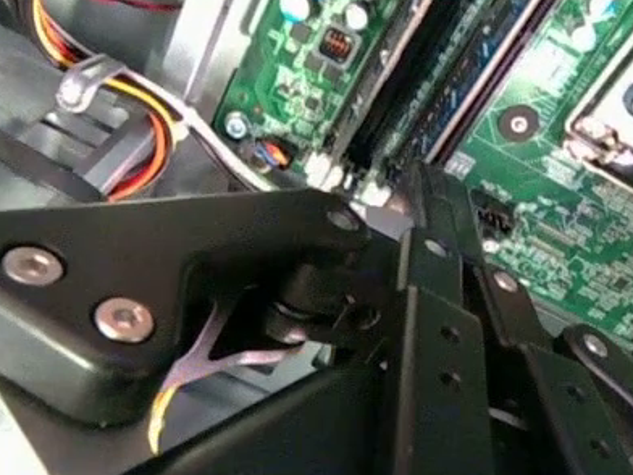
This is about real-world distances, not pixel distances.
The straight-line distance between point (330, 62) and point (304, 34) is 1 centimetre.
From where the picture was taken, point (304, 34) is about 18 centimetres away.
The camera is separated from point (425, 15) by 17 centimetres.
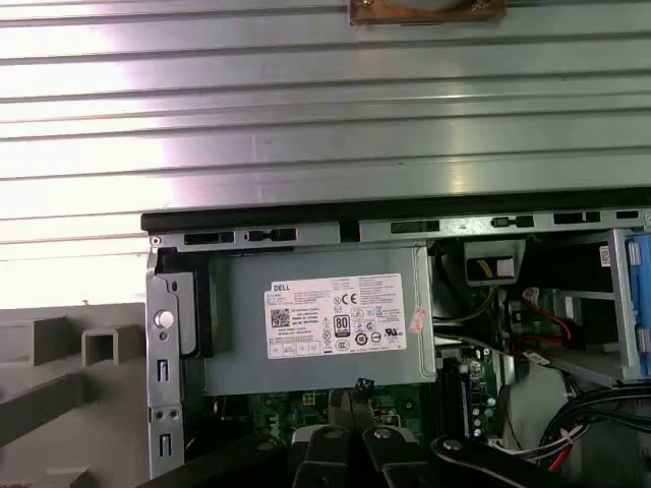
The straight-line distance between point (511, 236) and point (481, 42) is 27 centimetres.
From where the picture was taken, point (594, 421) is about 31 centimetres away.
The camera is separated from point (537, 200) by 22 centimetres.
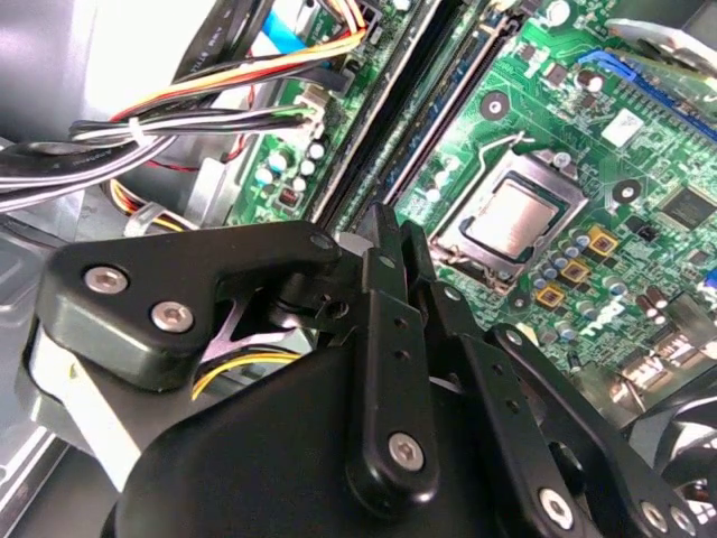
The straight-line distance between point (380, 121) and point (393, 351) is 13 centimetres.
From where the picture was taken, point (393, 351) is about 9 centimetres away.
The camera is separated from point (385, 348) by 8 centimetres.
